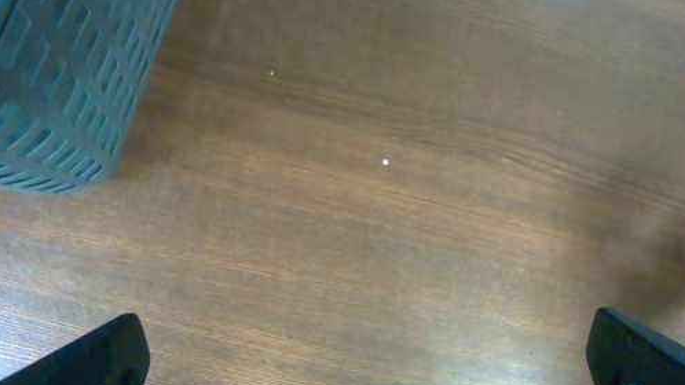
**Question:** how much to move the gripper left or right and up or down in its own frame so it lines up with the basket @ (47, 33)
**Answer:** 177mm left, 37mm up.

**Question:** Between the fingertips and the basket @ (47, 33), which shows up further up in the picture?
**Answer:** The basket @ (47, 33).

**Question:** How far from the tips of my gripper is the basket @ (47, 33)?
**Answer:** Approx. 256mm.

